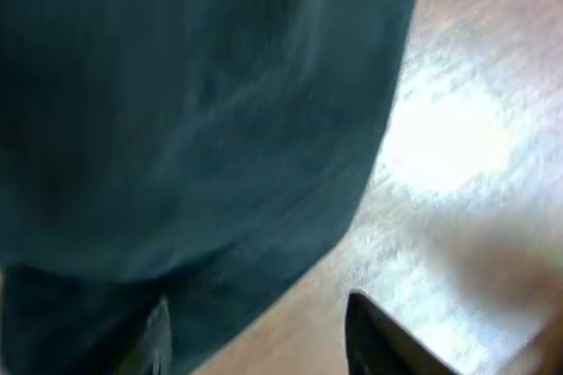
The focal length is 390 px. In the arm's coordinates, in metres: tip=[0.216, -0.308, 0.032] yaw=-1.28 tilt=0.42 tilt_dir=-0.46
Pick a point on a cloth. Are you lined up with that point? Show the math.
Cloth: at (141, 129)
Going straight down, the gripper lands at: (220, 251)
Offset right in the picture: about -0.026 m
Offset up in the picture: about 0.043 m
Picture right, in the arm's axes = (cos(yaw), sin(yaw)) = (cos(-1.28), sin(-1.28)) = (0.287, -0.958)
Picture up, in the arm's axes = (-sin(yaw), cos(yaw)) = (0.958, 0.287)
Move = offset right * picture right + offset up * picture up = -0.026 * (0.287, -0.958) + 0.043 * (0.958, 0.287) = (0.034, 0.037) m
Goal = tip + move = (0.216, -0.308) + (0.034, 0.037) = (0.250, -0.271) m
Length of the move = sqrt(0.034^2 + 0.037^2) = 0.050 m
Lined up (within 0.02 m)? 0.050 >= 0.02, so no
